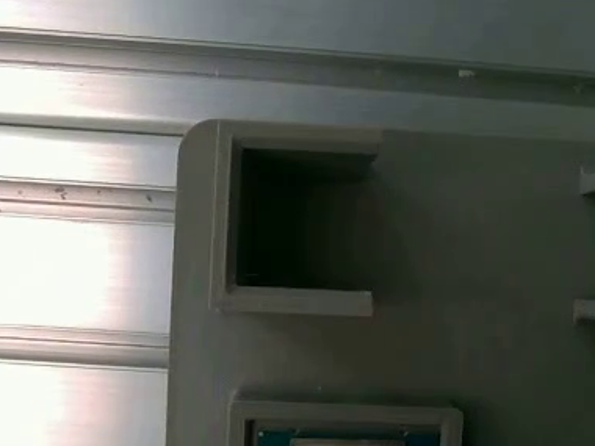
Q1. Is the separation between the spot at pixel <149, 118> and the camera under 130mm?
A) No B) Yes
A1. A

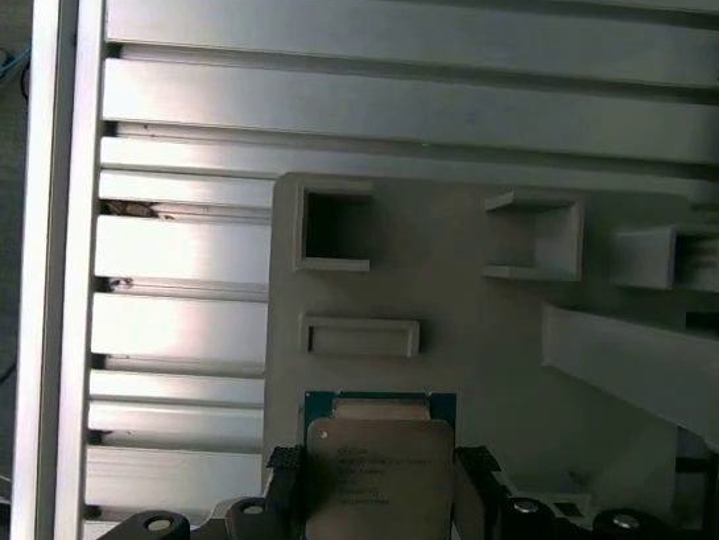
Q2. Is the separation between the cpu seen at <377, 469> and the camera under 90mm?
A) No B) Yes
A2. A

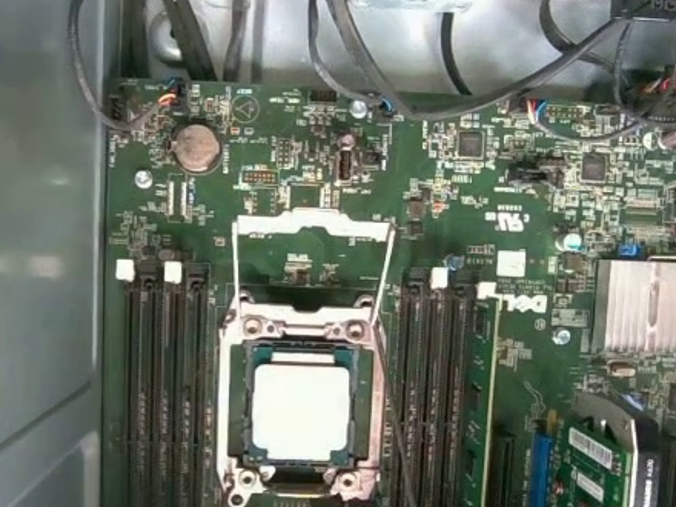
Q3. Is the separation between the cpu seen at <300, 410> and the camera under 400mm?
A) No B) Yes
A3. B

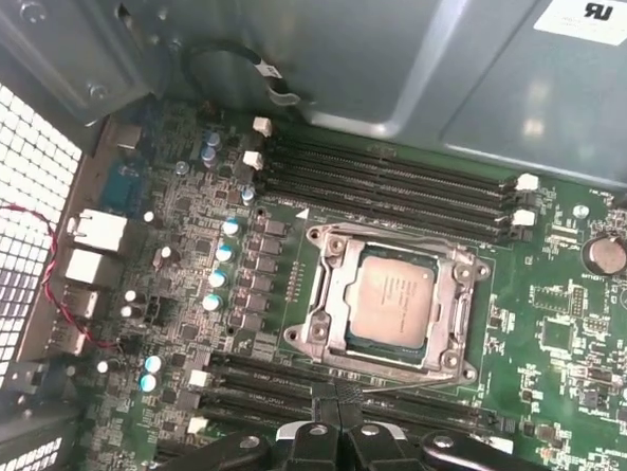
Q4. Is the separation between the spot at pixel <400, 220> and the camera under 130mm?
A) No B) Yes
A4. A

